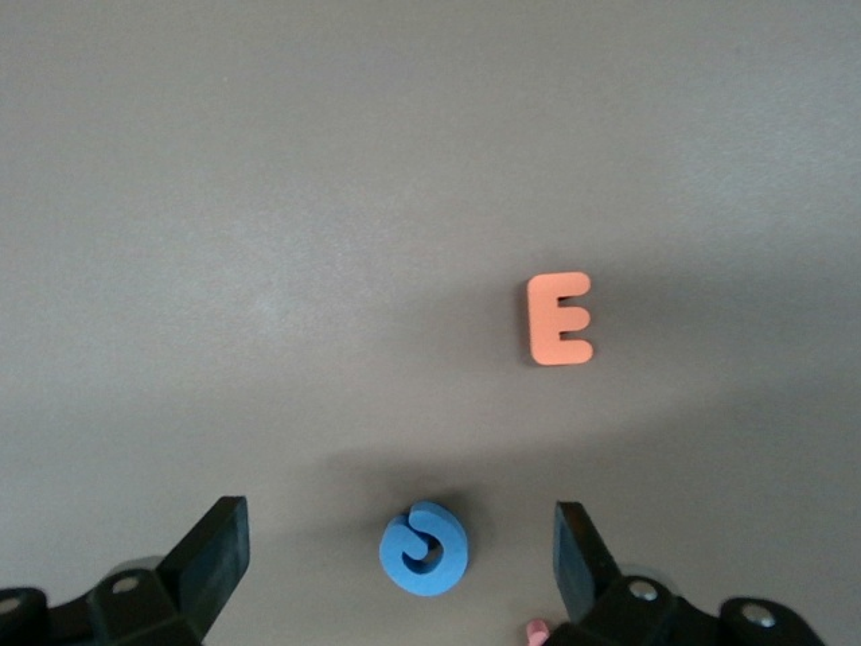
As viewed from the wrist camera, by how much is the round blue letter at (424, 547) above or below the gripper's line? Measure in mm. Answer in a sentence.

Nudge it 20mm down.

i need the depth for the round blue letter at (424, 547)
Measure in mm. Tell me briefly.

Roughly 191mm.

L/R offset to the round blue letter at (424, 547) from the tips? Measure in mm. Tell me briefly.

Roughly 7mm to the right.

